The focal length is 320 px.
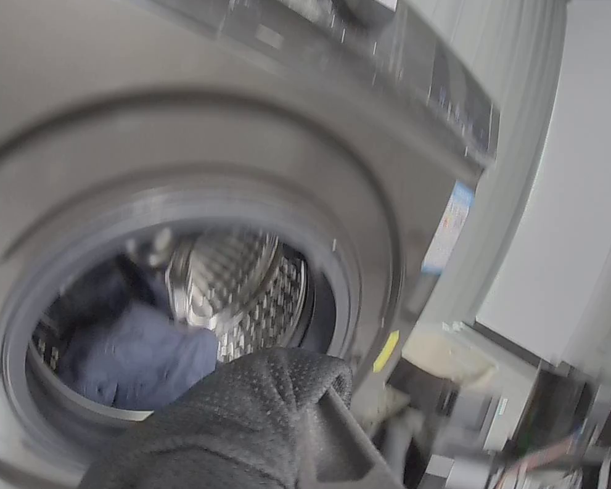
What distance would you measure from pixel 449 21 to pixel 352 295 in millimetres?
1296

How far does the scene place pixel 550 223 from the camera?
2.033 metres

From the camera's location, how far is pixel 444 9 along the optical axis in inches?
39.99

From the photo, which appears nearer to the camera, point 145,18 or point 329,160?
point 145,18

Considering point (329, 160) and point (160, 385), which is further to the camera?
point (160, 385)

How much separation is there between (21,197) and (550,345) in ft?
9.078

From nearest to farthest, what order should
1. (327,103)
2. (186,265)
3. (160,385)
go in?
(327,103) < (160,385) < (186,265)

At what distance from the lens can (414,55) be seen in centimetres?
24.2

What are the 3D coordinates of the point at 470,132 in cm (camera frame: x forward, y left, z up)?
(32.7, -18.8, 11.9)

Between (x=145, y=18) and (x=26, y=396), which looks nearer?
(x=145, y=18)

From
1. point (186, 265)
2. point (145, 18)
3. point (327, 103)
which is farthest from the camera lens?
point (186, 265)

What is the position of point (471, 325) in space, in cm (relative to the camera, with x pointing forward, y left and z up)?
(241.7, -131.4, -67.0)

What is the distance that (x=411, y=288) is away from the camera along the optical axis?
1.282 feet

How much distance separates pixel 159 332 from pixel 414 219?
0.401 m

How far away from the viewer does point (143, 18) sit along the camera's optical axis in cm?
12.9

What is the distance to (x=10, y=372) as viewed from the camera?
16.7cm

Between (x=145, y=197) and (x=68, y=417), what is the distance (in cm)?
25.9

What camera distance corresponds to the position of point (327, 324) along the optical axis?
0.351m

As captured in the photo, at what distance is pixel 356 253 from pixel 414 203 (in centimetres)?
8.0

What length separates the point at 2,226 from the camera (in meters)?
0.140

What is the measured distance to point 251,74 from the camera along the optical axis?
17.6 cm

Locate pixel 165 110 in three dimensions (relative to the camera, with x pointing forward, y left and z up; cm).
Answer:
(16.7, 8.3, 7.8)

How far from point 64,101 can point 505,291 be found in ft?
8.879
